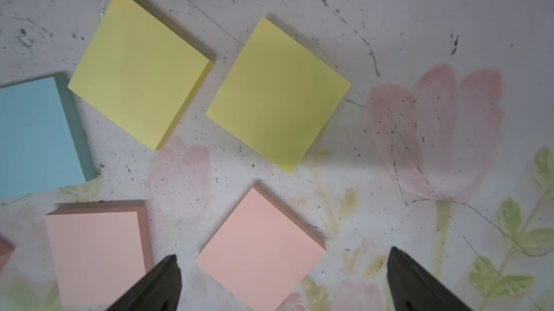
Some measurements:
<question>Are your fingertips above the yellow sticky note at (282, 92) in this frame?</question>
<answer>No.</answer>
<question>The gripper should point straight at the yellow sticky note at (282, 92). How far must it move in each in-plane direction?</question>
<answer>Move the gripper 0.1 cm to the left and 4.6 cm up.</answer>
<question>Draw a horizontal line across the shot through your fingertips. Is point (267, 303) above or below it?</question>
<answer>Point (267, 303) appears below the fingertips in the shot.</answer>
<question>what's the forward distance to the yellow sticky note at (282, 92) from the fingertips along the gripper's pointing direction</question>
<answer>The yellow sticky note at (282, 92): 9.4 cm.</answer>
